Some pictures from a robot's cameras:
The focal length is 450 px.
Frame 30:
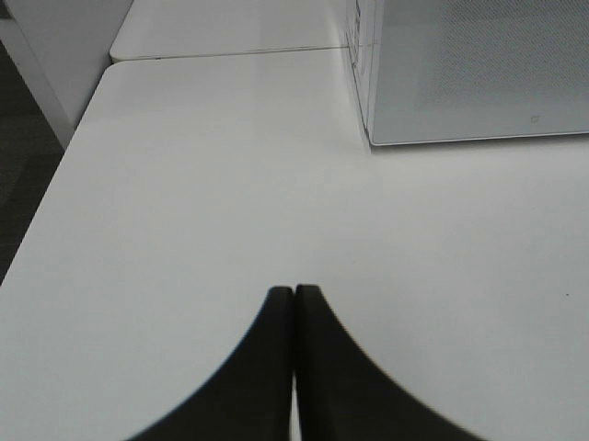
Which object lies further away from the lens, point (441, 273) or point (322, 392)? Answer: Point (441, 273)
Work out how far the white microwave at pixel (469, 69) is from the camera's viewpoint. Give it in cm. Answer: Roughly 46.0 cm
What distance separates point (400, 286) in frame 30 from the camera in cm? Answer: Roughly 41.5 cm
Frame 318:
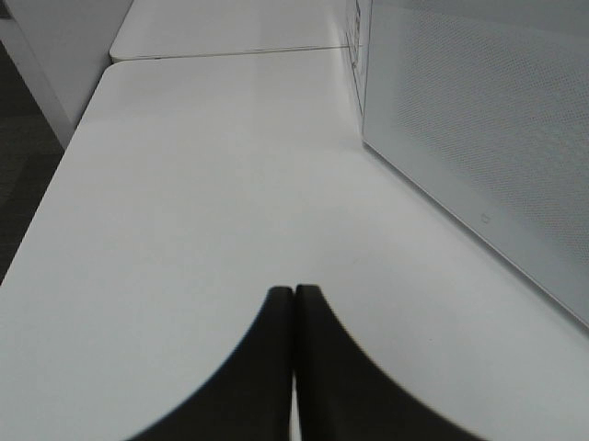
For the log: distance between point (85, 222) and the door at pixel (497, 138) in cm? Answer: Roughly 41.4 cm
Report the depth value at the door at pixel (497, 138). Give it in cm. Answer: Roughly 36.0 cm
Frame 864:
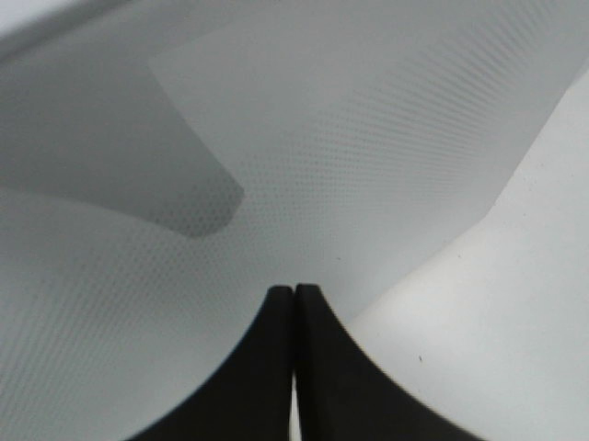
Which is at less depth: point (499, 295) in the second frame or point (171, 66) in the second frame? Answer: Point (499, 295) in the second frame
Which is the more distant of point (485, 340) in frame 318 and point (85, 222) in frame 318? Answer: Point (85, 222) in frame 318
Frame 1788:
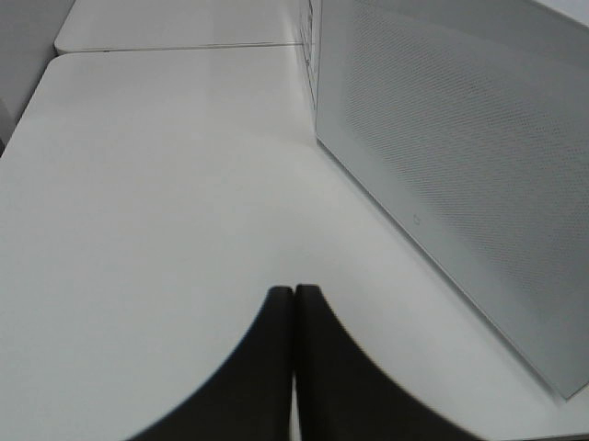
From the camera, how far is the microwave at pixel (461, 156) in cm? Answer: Roughly 30.9 cm
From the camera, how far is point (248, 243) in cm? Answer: Roughly 43.5 cm
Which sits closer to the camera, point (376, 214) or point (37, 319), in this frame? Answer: Point (37, 319)
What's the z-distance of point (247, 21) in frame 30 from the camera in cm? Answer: Roughly 79.2 cm
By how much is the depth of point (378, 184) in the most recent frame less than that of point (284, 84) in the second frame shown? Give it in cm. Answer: 22.4 cm
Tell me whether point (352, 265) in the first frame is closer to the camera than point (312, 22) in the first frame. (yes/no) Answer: Yes
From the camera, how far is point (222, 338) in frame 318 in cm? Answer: Roughly 39.1 cm
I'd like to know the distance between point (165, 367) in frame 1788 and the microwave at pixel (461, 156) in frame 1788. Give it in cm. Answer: Roughly 27.2 cm
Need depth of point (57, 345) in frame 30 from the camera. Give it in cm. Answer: Roughly 39.7 cm
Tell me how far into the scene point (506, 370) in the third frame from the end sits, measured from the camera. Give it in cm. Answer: Roughly 35.9 cm
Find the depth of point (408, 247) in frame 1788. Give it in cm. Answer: Roughly 42.8 cm
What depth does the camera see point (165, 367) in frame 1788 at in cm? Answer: Roughly 35.9 cm
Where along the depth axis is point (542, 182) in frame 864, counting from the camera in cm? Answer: Roughly 35.2 cm
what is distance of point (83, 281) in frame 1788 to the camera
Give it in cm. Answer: Roughly 41.1 cm
